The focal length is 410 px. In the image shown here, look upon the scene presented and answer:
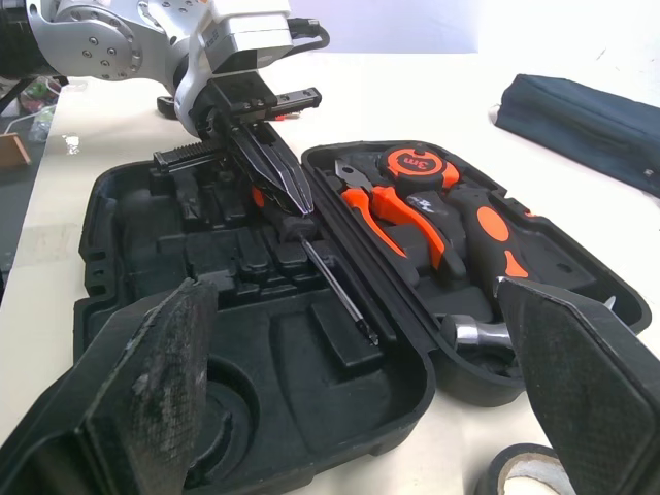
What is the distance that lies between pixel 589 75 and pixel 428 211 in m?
0.595

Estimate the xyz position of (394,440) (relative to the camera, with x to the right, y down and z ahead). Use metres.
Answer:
(0.026, 0.078, 0.163)

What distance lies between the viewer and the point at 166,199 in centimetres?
28.8

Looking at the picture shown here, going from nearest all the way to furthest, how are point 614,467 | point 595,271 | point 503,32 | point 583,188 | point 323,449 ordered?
point 614,467 < point 323,449 < point 595,271 < point 583,188 < point 503,32

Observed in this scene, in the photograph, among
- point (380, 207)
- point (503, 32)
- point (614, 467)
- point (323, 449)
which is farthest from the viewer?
point (503, 32)

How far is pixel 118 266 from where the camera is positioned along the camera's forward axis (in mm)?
219

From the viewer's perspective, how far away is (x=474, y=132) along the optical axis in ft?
1.641

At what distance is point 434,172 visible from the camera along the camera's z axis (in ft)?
1.068

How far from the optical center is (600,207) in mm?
376

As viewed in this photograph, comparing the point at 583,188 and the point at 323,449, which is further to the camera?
the point at 583,188

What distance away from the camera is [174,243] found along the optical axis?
0.830ft

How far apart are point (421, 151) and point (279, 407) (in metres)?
0.257

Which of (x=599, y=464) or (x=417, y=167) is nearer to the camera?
(x=599, y=464)

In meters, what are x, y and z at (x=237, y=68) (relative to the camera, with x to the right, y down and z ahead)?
(-0.056, -0.107, 0.238)

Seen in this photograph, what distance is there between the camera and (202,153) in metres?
0.297

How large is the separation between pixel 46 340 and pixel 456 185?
292 mm

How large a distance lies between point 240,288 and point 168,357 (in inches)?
6.16

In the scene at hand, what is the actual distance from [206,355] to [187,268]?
155 millimetres

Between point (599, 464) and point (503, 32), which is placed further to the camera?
point (503, 32)

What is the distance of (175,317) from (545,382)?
0.237ft

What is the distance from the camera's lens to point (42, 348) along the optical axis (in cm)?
19.4

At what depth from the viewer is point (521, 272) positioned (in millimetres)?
238

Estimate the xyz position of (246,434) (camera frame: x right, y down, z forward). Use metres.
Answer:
(-0.034, 0.074, 0.160)
